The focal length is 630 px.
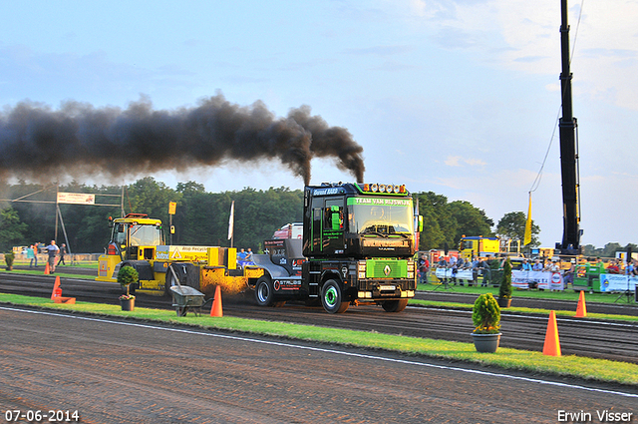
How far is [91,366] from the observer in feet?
31.3

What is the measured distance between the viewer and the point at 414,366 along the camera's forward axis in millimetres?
10086

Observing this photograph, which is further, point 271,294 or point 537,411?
point 271,294

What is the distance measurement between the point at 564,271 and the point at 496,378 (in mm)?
24057

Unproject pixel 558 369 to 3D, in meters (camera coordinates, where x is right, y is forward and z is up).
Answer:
(3.64, 9.58, -2.39)

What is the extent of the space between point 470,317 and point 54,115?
17.3 meters

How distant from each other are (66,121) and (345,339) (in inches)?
677

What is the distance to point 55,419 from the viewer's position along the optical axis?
6.69m

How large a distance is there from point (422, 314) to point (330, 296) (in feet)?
9.50

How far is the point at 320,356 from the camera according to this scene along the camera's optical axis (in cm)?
1088

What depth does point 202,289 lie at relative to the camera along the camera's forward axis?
22359 mm

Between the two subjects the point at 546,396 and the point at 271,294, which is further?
the point at 271,294

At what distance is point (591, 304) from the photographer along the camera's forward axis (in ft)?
80.6

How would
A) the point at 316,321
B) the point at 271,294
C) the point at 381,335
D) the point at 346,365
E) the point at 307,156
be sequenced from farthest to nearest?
the point at 307,156 → the point at 271,294 → the point at 316,321 → the point at 381,335 → the point at 346,365

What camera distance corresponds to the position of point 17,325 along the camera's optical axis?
570 inches

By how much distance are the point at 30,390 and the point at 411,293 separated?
41.4ft

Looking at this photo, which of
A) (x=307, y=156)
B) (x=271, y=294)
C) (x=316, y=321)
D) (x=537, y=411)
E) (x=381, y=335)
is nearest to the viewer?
(x=537, y=411)

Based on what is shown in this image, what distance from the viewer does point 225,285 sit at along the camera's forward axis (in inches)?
886

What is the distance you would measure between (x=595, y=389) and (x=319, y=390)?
147 inches

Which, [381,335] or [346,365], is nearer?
[346,365]

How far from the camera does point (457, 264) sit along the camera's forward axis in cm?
3609

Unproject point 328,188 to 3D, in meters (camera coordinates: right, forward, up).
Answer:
(0.28, 18.59, 0.70)

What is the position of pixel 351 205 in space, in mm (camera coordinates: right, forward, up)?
(915, 17828, 197)
